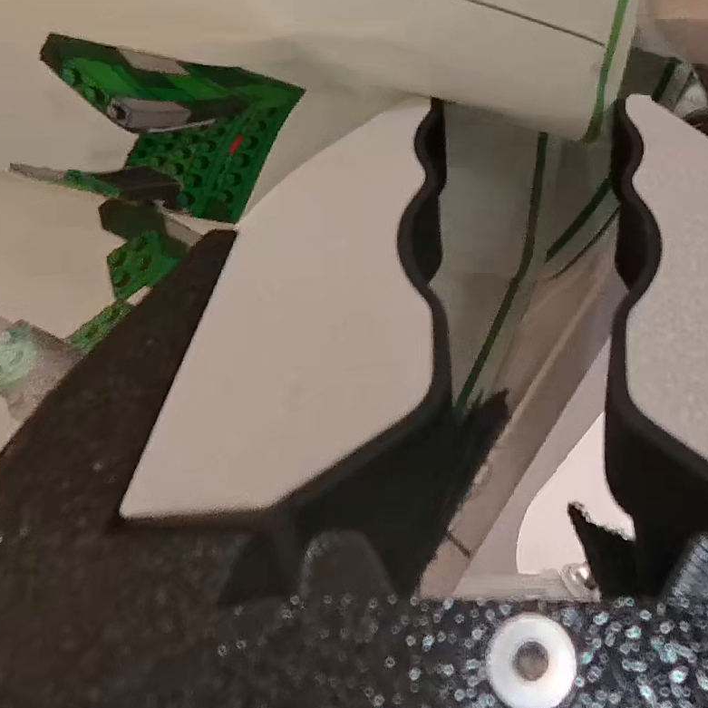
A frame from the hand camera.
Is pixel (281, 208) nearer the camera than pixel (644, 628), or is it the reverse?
Pixel (644, 628).
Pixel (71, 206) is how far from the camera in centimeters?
15.1 cm.
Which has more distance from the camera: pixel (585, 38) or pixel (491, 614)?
Pixel (585, 38).
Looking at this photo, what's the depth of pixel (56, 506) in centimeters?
7.6 cm.
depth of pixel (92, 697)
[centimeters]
6.1 cm.
